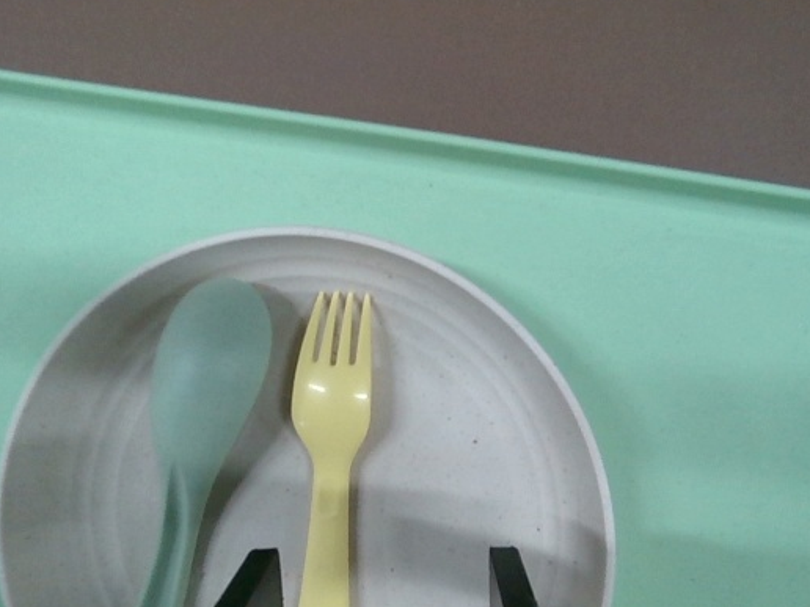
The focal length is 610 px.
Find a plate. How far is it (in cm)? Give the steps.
Location: (477, 458)
Edges: (1, 472), (605, 482)
Span in the image = √((605 − 1)² + (482 − 472)²) = 604 px
Actual span ≈ 18.8 cm
Distance = focal length × actual span / span in the image = 610 × 18.8 / 604 = 19.0 cm
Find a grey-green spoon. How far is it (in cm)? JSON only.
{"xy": [212, 352], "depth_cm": 18.6}
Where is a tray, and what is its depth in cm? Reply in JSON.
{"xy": [729, 325], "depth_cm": 19.9}
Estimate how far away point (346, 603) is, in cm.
20.5
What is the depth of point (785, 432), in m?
0.199
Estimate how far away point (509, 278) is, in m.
0.204
